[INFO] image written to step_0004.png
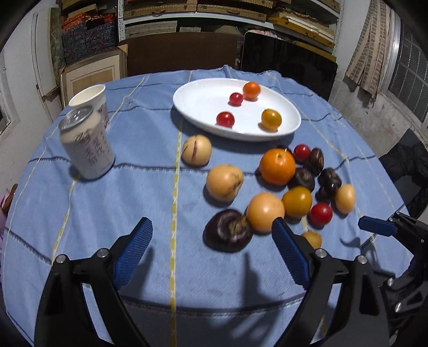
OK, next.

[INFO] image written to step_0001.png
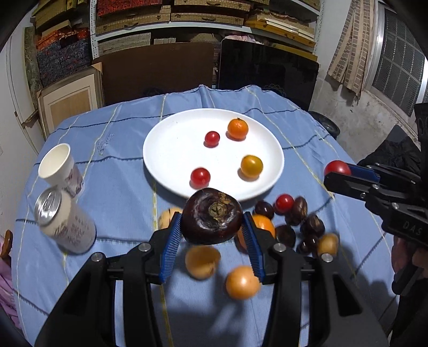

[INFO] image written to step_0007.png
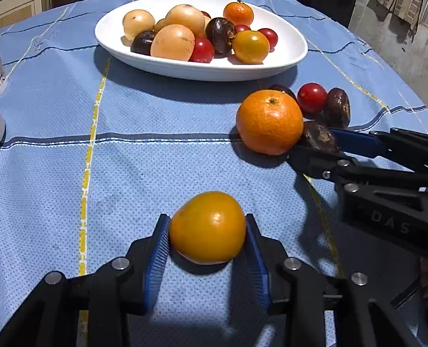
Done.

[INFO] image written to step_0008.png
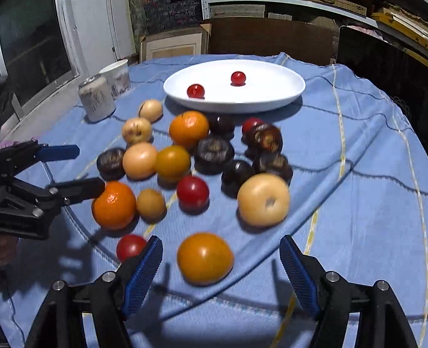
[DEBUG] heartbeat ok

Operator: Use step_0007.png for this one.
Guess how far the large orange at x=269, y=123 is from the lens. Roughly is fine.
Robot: 14 centimetres
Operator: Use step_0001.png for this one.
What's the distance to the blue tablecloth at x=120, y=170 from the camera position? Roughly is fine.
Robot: 27 centimetres
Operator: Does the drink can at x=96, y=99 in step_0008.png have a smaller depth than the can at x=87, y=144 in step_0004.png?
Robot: no
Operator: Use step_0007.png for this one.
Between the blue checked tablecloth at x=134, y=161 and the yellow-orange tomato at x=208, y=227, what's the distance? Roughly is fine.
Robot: 8 centimetres
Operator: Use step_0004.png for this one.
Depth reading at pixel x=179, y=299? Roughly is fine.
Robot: 12 centimetres
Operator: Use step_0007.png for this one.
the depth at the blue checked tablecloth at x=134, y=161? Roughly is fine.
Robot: 15 centimetres
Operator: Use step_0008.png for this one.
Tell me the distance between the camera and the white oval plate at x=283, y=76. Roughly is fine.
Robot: 34 centimetres
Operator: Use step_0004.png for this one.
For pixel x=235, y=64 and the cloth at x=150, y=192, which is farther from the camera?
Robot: pixel x=235, y=64
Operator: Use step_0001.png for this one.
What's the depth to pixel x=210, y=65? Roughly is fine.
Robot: 103 centimetres
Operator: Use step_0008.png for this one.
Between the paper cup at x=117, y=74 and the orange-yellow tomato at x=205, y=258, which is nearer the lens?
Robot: the orange-yellow tomato
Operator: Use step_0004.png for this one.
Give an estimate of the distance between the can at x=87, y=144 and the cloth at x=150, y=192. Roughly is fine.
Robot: 10 centimetres
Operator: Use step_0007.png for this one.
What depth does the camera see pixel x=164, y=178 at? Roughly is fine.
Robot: 14 centimetres
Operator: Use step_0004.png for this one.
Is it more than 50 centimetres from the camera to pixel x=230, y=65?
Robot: yes
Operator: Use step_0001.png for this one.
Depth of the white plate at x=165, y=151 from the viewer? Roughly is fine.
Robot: 30 centimetres
